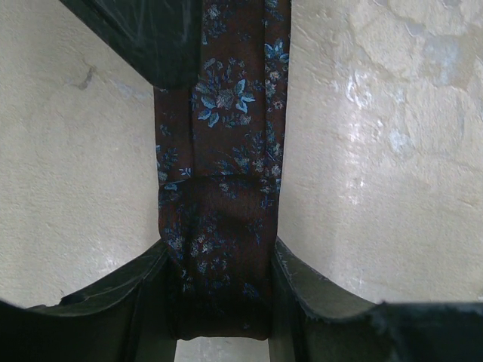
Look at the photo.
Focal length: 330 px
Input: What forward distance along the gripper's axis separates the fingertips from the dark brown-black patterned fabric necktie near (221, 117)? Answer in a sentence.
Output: Along where the gripper points, the separation between its tips and the dark brown-black patterned fabric necktie is 4 cm.
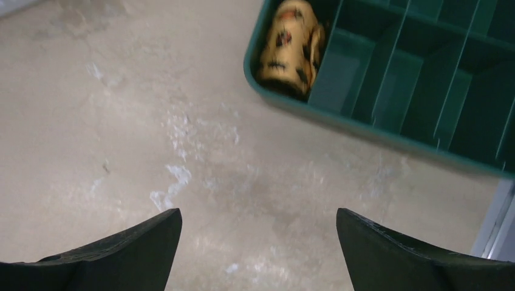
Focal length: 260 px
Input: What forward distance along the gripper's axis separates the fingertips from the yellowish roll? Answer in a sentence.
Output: Along where the gripper points, the separation between its tips and the yellowish roll is 13 cm.
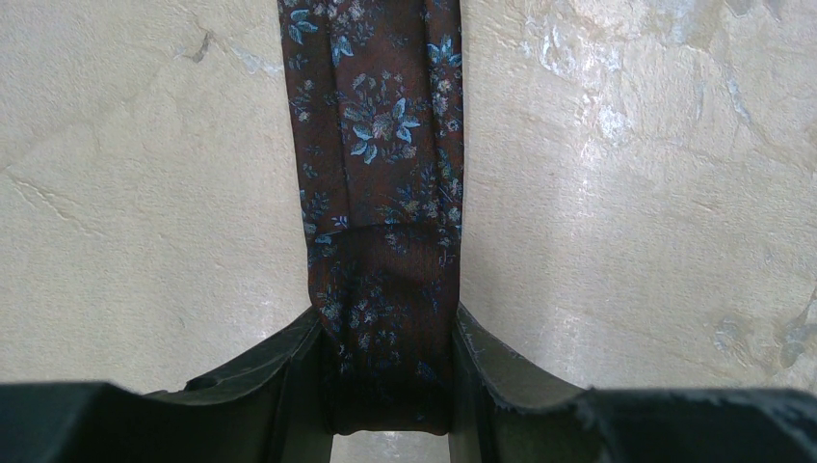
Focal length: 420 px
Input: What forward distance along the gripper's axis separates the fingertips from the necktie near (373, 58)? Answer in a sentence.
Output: Along where the gripper points, the separation between its tips and the necktie is 6 cm.
